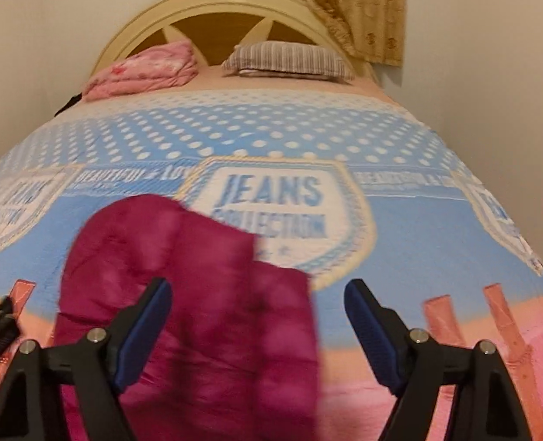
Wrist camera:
The picture puts the surface at [411, 69] at a depth of 136.9 cm.
The surface at [127, 353] lies at roughly 6.3 cm from the camera.
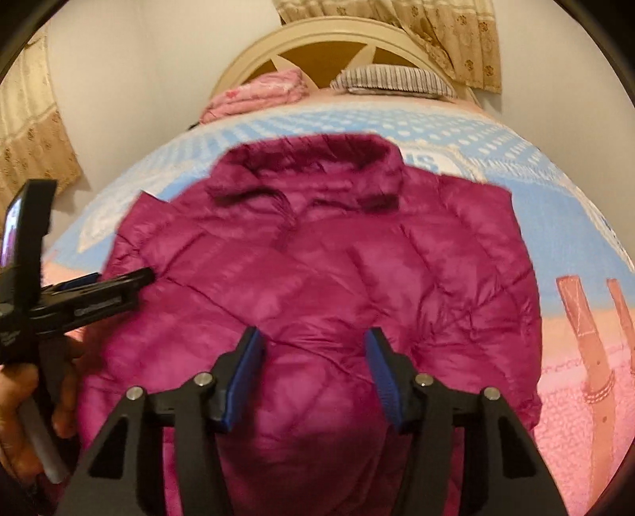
The picture puts the surface at [276, 112] at a depth of 80.7 cm.
The surface at [396, 418] lies at roughly 6.4 cm from the camera.
